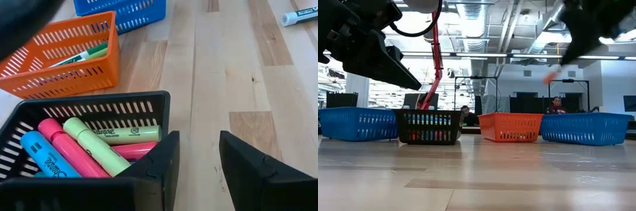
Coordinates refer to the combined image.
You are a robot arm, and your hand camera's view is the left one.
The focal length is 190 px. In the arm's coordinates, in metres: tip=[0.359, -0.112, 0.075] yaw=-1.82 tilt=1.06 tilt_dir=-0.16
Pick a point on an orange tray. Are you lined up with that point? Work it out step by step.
Orange tray: pixel (59, 55)
Going straight down, the gripper lands at: (208, 186)
Offset right in the picture: about -0.224 m
Offset up in the picture: about 0.208 m
Picture right, in the arm's axes = (cos(yaw), sin(yaw)) = (cos(-1.82), sin(-1.82)) = (-0.247, -0.969)
Picture up, in the arm's axes = (-sin(yaw), cos(yaw)) = (0.969, -0.247)
Move = offset right * picture right + offset up * picture up = -0.224 * (-0.247, -0.969) + 0.208 * (0.969, -0.247) = (0.257, 0.166) m
Target = tip + move = (0.359, -0.112) + (0.257, 0.166) = (0.616, 0.054) m
Distance to move = sqrt(0.257^2 + 0.166^2) = 0.306 m
Lined up (within 0.02 m)? 0.306 >= 0.02, so no
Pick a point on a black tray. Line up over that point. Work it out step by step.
Black tray: pixel (82, 105)
Going straight down, the gripper lands at: (208, 186)
Offset right in the picture: about -0.112 m
Offset up in the picture: about 0.063 m
Picture right, in the arm's axes = (cos(yaw), sin(yaw)) = (cos(-1.82), sin(-1.82)) = (-0.247, -0.969)
Picture up, in the arm's axes = (-sin(yaw), cos(yaw)) = (0.969, -0.247)
Move = offset right * picture right + offset up * picture up = -0.112 * (-0.247, -0.969) + 0.063 * (0.969, -0.247) = (0.089, 0.093) m
Target = tip + move = (0.359, -0.112) + (0.089, 0.093) = (0.448, -0.019) m
Distance to move = sqrt(0.089^2 + 0.093^2) = 0.129 m
Lined up already (within 0.02 m)? 0.129 >= 0.02, so no
